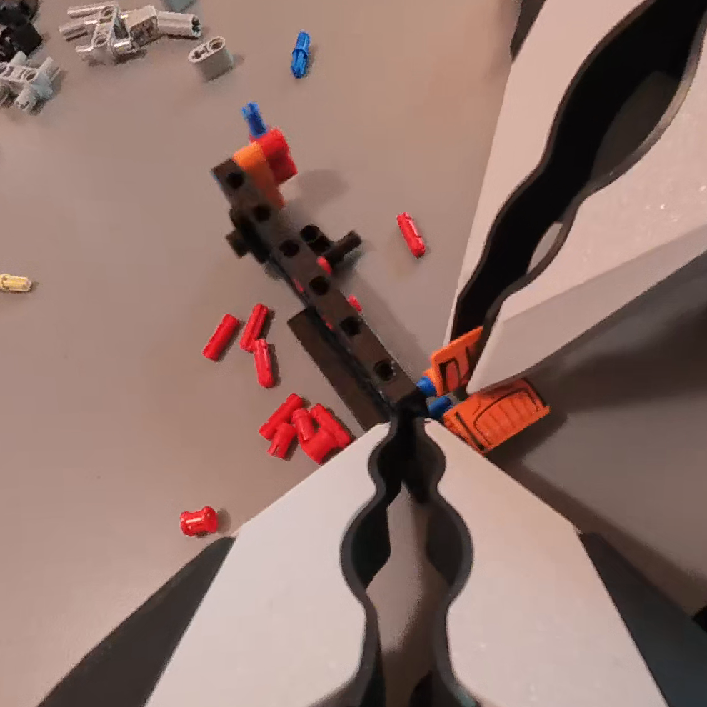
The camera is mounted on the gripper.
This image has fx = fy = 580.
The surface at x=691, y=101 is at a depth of 0.105 meters.
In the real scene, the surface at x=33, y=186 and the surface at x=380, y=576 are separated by 0.206 meters, point to point.
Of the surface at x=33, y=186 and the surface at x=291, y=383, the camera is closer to the surface at x=291, y=383.
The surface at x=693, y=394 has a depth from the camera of 0.146 meters.
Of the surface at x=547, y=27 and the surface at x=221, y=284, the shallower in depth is the surface at x=547, y=27.
